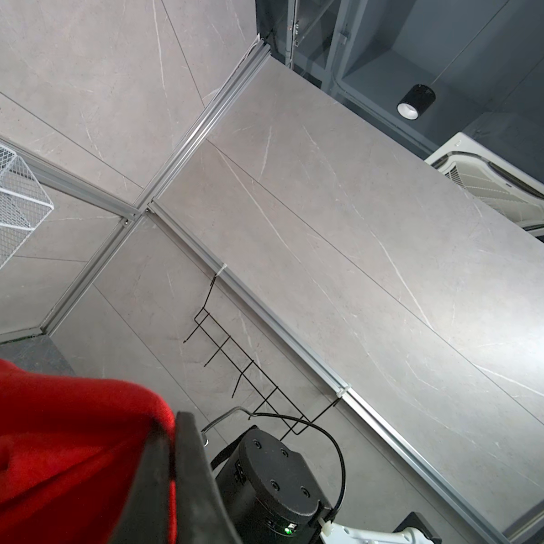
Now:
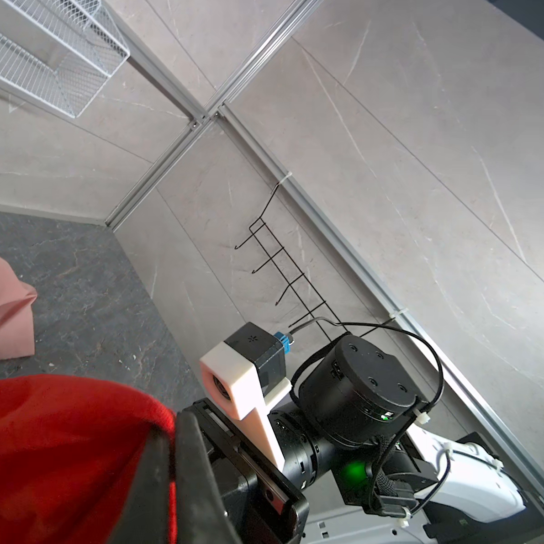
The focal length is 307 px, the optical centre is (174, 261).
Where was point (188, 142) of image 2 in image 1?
[122, 237]
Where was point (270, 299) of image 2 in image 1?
[225, 389]
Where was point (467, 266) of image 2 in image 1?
[389, 337]
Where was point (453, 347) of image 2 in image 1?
[394, 414]
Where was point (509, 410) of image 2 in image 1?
[450, 466]
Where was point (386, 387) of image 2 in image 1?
moved
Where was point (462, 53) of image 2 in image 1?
[347, 155]
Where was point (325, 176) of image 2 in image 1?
[257, 264]
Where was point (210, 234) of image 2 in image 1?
[156, 328]
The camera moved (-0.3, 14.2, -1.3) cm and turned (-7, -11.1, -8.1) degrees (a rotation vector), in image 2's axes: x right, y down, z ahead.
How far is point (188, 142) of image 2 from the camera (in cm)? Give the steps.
In image 1: (122, 237)
Lens distortion: small, but non-square pixels can throw off triangulation
Depth ≈ 88.1 cm
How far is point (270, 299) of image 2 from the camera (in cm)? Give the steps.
In image 1: (225, 389)
Lens distortion: small, but non-square pixels can throw off triangulation
Depth ≈ 77.5 cm
